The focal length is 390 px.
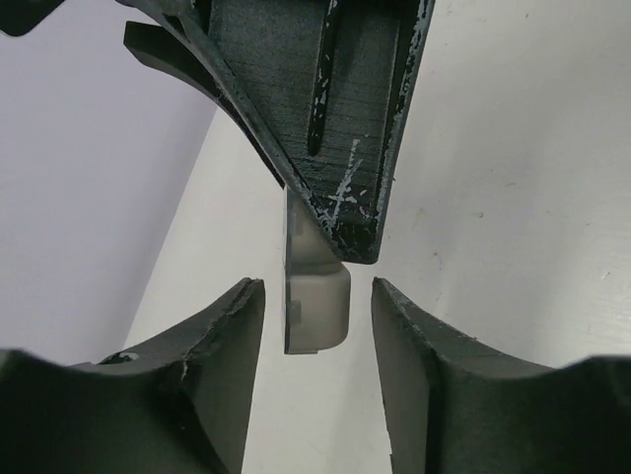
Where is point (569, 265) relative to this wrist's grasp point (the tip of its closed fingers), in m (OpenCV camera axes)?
(0.152, -0.003, 0.081)

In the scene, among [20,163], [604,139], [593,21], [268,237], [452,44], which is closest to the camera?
[604,139]

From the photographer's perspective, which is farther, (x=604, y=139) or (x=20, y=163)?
(x=20, y=163)

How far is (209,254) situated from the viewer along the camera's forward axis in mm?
528

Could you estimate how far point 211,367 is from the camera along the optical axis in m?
0.082

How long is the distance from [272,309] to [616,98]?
326 mm

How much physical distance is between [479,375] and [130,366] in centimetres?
5.6

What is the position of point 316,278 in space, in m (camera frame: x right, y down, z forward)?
(0.000, 0.012, 0.123)

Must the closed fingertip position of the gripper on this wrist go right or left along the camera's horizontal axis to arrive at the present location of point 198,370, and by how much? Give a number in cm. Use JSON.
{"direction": "left", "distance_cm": 2.2}

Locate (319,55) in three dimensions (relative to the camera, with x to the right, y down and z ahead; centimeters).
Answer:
(0.1, -5.0, 10.4)

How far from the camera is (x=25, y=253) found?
536 millimetres

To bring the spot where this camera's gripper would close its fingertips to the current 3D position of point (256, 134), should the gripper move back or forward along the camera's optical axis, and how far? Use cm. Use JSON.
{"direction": "back", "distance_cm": 4.4}

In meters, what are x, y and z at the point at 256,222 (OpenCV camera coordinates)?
(-0.072, -0.022, 0.475)

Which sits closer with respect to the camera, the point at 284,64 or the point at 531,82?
the point at 284,64

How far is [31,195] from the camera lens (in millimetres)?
538

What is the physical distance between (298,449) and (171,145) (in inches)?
21.42

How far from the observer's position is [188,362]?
2.78 inches

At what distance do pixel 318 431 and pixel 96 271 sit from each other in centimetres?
46.5

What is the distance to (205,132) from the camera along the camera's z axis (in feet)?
2.338

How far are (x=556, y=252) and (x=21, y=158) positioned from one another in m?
0.638

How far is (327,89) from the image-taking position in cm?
10.6

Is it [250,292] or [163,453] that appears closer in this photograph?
[163,453]

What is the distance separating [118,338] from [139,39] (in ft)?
1.938

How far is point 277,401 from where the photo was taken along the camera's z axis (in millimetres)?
350

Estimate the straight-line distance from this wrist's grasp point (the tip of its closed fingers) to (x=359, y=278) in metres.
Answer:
0.191

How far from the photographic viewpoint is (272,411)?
1.150ft

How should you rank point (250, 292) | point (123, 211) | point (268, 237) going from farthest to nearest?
point (123, 211), point (268, 237), point (250, 292)
